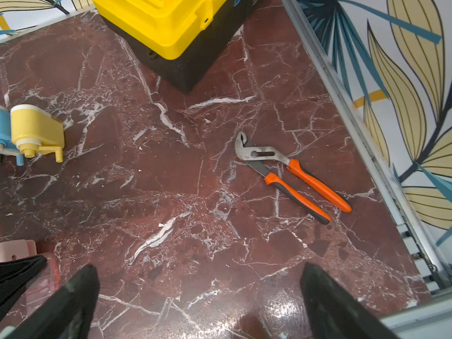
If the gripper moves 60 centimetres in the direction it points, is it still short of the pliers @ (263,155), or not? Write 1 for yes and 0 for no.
0
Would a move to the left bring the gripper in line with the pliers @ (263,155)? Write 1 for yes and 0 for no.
0
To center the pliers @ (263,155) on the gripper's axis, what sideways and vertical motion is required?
right by 10.9 centimetres; down by 9.1 centimetres
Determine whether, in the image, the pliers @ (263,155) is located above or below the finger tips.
above
